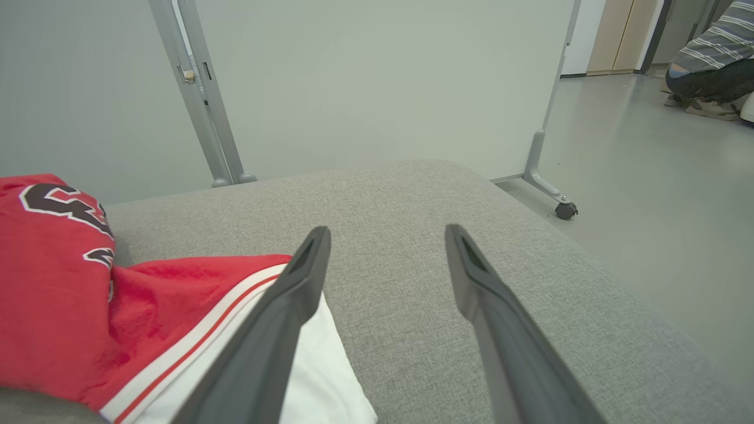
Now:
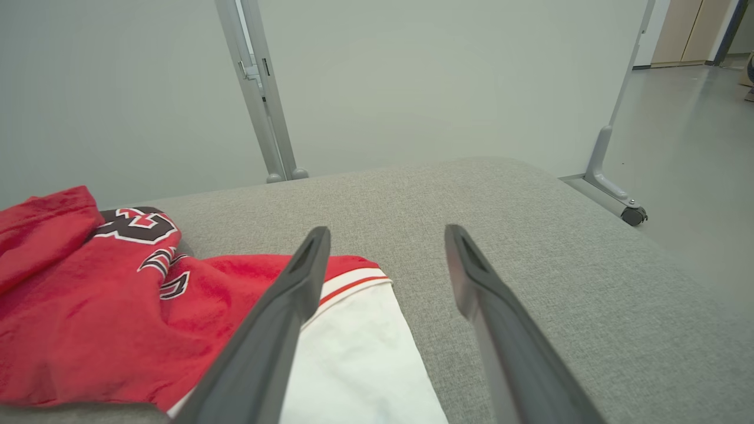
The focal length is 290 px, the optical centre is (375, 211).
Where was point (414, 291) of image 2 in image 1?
[339, 285]
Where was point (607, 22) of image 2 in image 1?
[534, 35]
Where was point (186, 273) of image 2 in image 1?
[111, 281]
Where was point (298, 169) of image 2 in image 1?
[245, 174]
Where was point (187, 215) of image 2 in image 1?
[118, 223]
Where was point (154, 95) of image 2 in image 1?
[85, 99]
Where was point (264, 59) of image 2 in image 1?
[204, 62]
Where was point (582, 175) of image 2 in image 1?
[521, 175]
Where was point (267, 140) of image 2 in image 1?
[211, 144]
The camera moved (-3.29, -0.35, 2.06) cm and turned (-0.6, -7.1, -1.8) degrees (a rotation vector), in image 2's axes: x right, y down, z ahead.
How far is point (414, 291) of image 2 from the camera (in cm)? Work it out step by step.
Same point in image 1: (339, 285)
Lens distortion: small
Without the rotation = (339, 285) rotated by (0.6, 7.1, 1.8) degrees = (373, 281)
Disparity in x = 373 - 414 = -41 px
Pixels from centre = 373 - 375 = -2 px
Depth = (focal length * move right - pixels from centre * move ahead) / disparity = (290 * (-3.29) - (-2) * 2.06) / (-41) = (-954.1 - (-4.12)) / (-41) = -949.98 / (-41) = 23.2 cm
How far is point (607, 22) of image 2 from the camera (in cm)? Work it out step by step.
Same point in image 1: (534, 35)
Lens distortion: too large to triangulate
Estimated depth: about 68.1 cm
